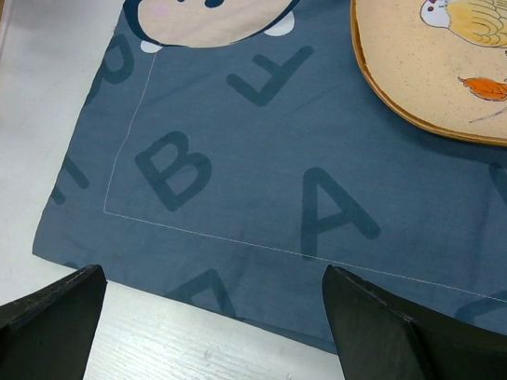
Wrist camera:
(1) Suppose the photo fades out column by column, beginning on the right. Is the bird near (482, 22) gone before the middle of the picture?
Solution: Yes.
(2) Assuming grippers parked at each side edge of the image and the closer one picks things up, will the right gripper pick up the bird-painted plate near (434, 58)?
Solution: Yes.
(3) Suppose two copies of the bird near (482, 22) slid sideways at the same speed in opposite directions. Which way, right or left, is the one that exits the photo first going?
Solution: Right.
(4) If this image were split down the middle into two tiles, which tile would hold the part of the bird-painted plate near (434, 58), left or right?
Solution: Right.
